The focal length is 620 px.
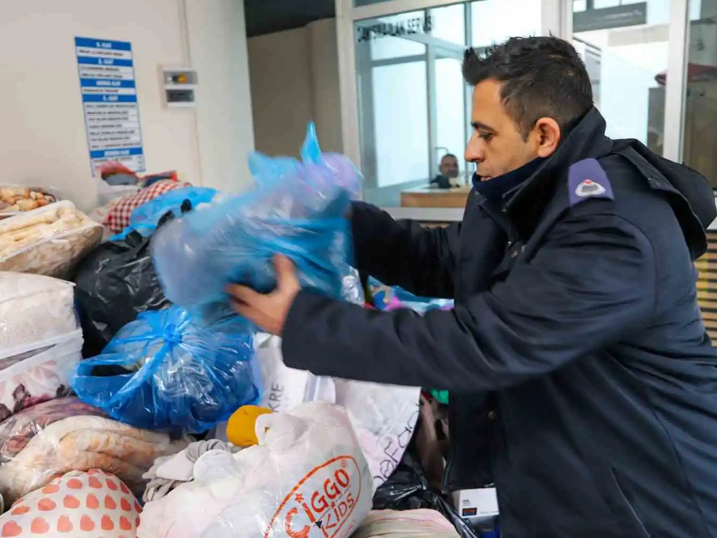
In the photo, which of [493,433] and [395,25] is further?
[395,25]

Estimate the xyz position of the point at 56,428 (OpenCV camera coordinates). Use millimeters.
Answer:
(-659, 348, 1336)

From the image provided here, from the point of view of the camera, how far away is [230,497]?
3.65 feet

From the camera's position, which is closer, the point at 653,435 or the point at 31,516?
the point at 653,435

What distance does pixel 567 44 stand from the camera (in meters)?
1.02

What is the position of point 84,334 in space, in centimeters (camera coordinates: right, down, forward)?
(-80, 19, 179)

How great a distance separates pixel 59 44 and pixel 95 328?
4.77 feet

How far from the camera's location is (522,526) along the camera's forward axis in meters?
1.04

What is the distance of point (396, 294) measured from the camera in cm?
231

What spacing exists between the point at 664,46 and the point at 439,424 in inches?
86.0

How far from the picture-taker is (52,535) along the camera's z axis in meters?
1.11

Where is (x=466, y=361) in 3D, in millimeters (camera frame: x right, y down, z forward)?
(133, 115, 770)

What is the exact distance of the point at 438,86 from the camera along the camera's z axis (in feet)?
13.8

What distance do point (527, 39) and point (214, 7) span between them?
270cm

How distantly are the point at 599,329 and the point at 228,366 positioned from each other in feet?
3.43

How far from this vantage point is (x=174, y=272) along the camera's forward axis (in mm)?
867

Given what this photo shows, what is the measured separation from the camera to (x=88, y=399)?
1469 millimetres

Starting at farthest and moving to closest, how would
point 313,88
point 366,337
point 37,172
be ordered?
point 313,88 > point 37,172 > point 366,337

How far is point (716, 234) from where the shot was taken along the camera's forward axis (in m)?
3.03

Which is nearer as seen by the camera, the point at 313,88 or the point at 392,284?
the point at 392,284

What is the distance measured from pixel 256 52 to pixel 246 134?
9.91ft

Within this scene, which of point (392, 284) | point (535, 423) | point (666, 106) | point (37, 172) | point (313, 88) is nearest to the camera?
point (535, 423)

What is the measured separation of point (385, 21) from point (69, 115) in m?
2.04
